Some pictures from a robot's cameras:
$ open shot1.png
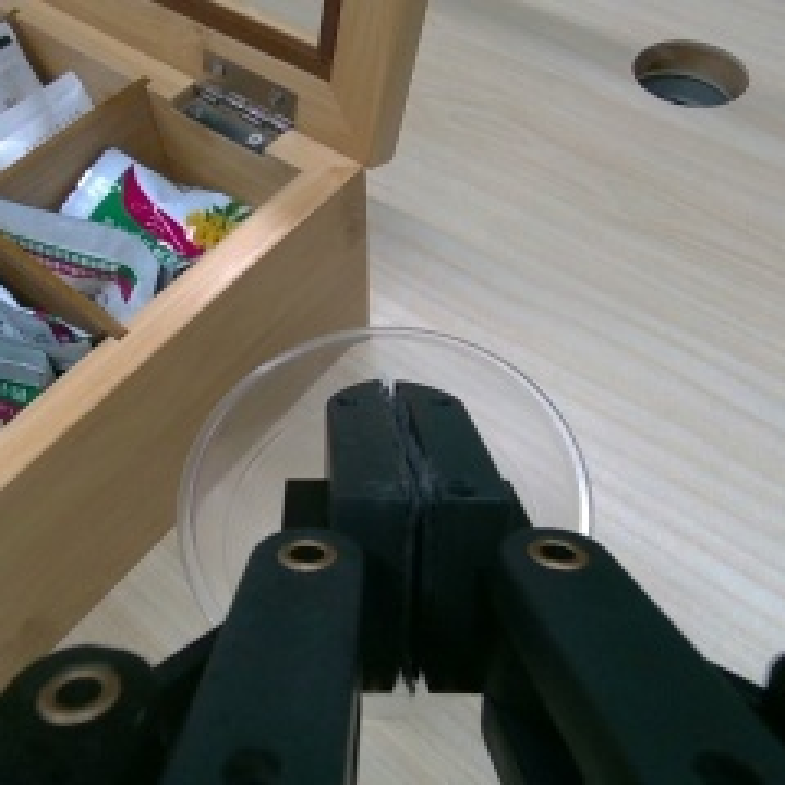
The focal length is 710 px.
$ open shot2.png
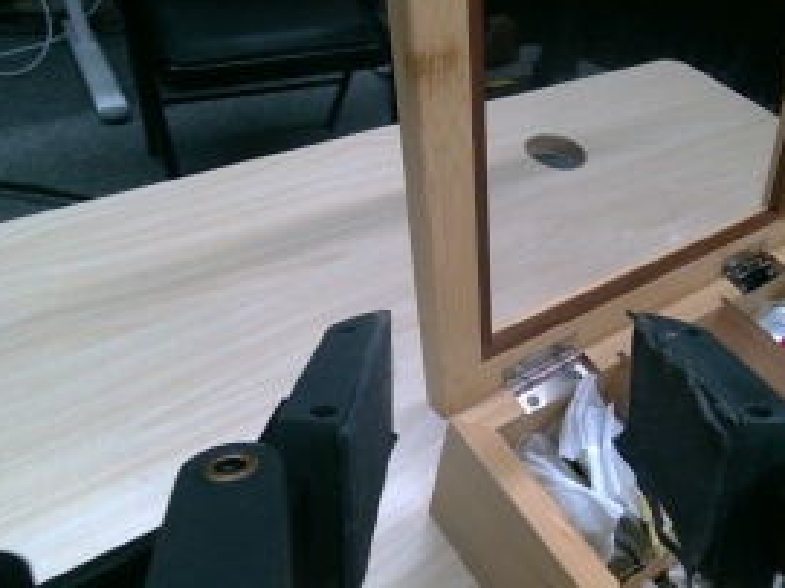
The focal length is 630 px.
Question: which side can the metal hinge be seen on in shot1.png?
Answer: left

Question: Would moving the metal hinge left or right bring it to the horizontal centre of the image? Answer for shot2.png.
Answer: left

